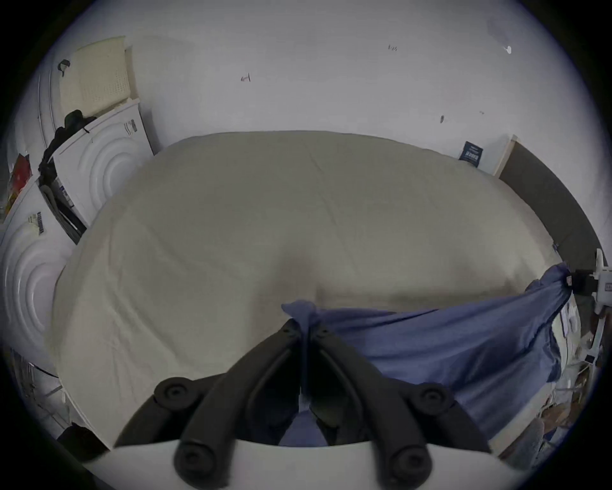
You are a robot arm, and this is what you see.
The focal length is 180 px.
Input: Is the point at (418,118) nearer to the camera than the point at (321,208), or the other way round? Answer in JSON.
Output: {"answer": "point at (321,208)"}
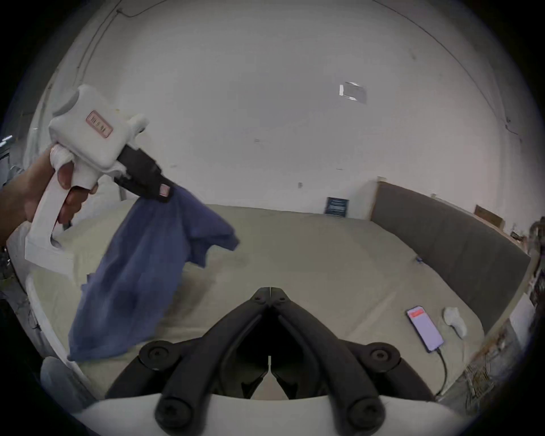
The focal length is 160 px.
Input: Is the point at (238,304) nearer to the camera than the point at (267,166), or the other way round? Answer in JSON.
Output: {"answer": "point at (238,304)"}
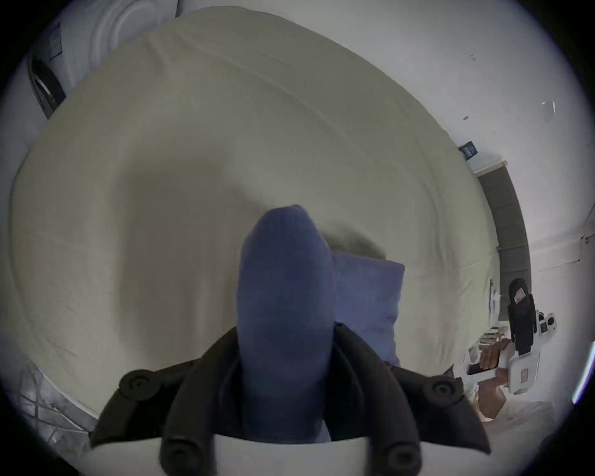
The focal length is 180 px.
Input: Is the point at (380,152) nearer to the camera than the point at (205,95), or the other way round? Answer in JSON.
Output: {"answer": "point at (205,95)"}
